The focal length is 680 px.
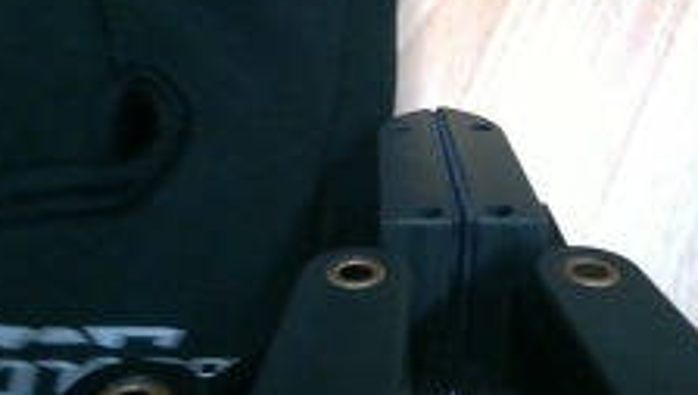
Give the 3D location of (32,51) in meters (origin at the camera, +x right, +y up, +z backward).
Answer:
(-0.044, 0.020, -0.096)

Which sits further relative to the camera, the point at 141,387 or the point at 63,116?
the point at 63,116

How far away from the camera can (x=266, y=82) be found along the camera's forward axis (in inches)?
4.01

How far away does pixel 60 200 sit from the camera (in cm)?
9.2

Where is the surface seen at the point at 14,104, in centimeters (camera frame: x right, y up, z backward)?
(-4.5, 1.3, -9.4)

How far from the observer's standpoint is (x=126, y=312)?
0.093 metres

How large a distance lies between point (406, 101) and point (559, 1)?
47mm

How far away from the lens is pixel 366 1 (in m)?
0.110

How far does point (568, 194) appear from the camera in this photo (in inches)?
4.86

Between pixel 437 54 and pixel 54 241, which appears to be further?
pixel 437 54

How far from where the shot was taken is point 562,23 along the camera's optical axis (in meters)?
0.132

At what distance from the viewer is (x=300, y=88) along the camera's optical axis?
0.103m

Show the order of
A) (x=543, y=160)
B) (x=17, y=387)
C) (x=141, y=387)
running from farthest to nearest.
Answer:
1. (x=543, y=160)
2. (x=17, y=387)
3. (x=141, y=387)

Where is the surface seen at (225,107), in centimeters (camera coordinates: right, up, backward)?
(-1.8, 1.3, -10.0)

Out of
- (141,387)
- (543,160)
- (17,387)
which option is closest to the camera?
(141,387)

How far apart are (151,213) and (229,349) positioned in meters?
0.022

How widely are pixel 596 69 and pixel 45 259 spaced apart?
103 millimetres

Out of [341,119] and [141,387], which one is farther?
[341,119]

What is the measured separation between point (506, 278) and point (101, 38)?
65 mm

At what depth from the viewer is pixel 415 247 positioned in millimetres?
82

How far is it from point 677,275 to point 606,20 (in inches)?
2.08

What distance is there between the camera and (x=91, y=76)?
3.80 inches
